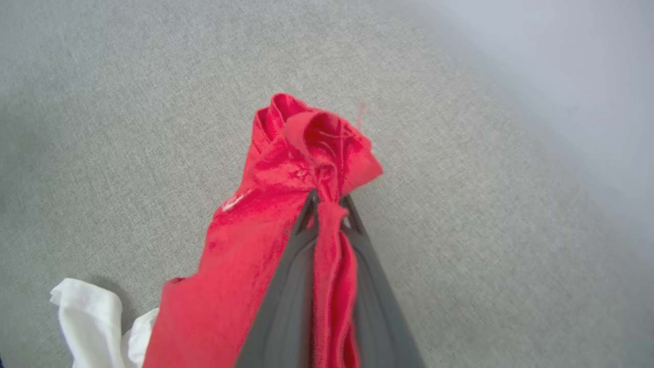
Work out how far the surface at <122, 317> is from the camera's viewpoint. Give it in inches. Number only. 6.8
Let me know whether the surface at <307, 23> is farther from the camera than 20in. no
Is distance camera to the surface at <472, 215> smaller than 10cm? no
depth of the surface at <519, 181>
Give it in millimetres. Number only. 215
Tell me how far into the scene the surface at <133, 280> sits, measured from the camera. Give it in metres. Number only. 0.177
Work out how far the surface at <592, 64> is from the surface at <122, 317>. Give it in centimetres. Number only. 52.0
